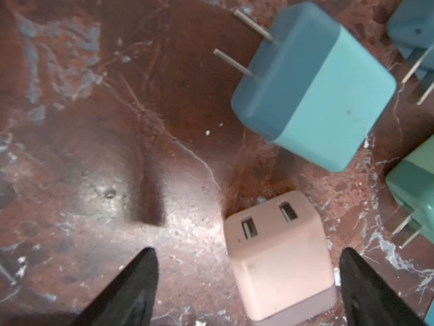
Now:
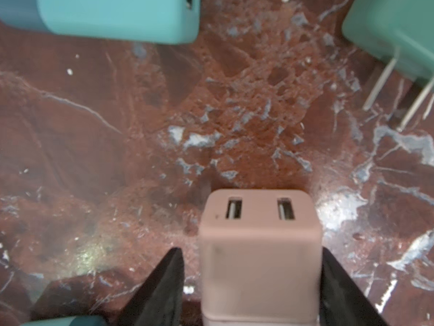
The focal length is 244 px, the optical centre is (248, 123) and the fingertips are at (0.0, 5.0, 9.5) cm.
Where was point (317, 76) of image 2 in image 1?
[360, 194]
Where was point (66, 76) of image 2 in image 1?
[202, 134]
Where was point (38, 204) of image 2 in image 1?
[101, 227]
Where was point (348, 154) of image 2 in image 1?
[354, 244]
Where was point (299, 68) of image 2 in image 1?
[353, 186]
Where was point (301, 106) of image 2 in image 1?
[344, 209]
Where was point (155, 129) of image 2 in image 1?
[248, 195]
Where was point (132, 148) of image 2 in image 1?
[222, 203]
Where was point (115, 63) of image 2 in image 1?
[246, 140]
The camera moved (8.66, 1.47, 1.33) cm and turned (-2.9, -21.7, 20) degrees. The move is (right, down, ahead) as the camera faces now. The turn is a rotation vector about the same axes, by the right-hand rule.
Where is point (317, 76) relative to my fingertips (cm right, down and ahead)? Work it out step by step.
In image 1: (360, 194)
Lens distortion: small
With the camera's turn undone = (360, 194) rotated by (2.9, 21.7, -20) degrees = (524, 127)
Shift in x = 524 - 317 = 207 px
Pixels from centre = 524 - 248 = 276 px
Depth = (focal length × move right - pixels from centre × move ahead) / shift = (244 × 8.66 - 276 × 1.33) / 207 = (2113.04 - 367.08) / 207 = 1745.96 / 207 = 8.4 cm
Right of the camera = (x - centre x) × depth / focal length = (317 - 248) × 8.4 / 244 = 2.4 cm
Down from the camera = (y - centre y) × depth / focal length = (76 - 123) × 8.4 / 244 = -1.6 cm
From the fingertips = (right, down, depth) - fingertips = (2.4, -1.6, 8.4) - (0.0, 5.0, 9.5) = (2.4, -6.6, -1.1) cm
If I closed now, would that point be between the fingertips? no
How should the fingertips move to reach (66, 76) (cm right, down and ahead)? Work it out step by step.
In image 1: (202, 134)
Lens distortion: small
With the camera's turn undone = (202, 134) rotated by (2.9, 21.7, -20) degrees = (298, 121)
Shift in x = 298 - 66 = 232 px
Pixels from centre = 298 - 248 = 50 px
Depth = (focal length × move right - pixels from centre × move ahead) / shift = (244 × 8.66 - 50 × 1.33) / 232 = (2113.04 - 66.5) / 232 = 2046.54 / 232 = 8.8 cm
Right of the camera = (x - centre x) × depth / focal length = (66 - 248) × 8.8 / 244 = -6.6 cm
Down from the camera = (y - centre y) × depth / focal length = (76 - 123) × 8.8 / 244 = -1.7 cm
From the fingertips = (right, down, depth) - fingertips = (-6.6, -1.7, 8.8) - (0.0, 5.0, 9.5) = (-6.6, -6.7, -0.7) cm
If I closed now, would that point be between the fingertips? no
